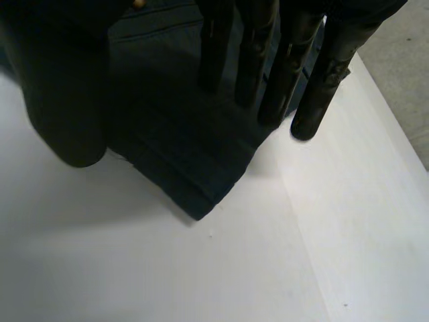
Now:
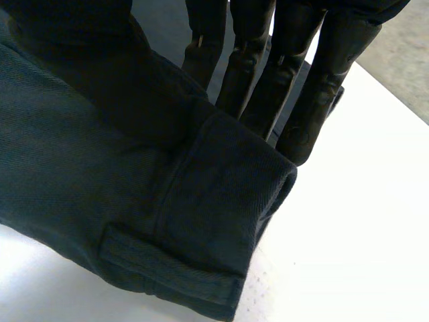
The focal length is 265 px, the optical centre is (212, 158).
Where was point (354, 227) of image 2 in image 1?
out of view
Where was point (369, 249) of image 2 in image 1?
out of view
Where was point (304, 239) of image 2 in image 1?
out of view
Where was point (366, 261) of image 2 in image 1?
out of view
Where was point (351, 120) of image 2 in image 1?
[424, 235]
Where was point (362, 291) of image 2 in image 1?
out of view
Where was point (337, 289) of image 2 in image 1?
out of view
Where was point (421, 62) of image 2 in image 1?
out of view
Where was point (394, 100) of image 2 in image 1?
out of view
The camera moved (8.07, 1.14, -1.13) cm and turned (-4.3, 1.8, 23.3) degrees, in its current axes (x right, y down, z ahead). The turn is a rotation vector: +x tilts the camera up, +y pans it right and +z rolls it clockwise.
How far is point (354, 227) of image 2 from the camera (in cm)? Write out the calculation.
In image 1: out of view, so can't triangulate
Estimated depth ≈ 21.8 cm
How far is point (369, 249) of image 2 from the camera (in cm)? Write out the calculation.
In image 1: out of view, so can't triangulate
Estimated depth ≈ 20.9 cm
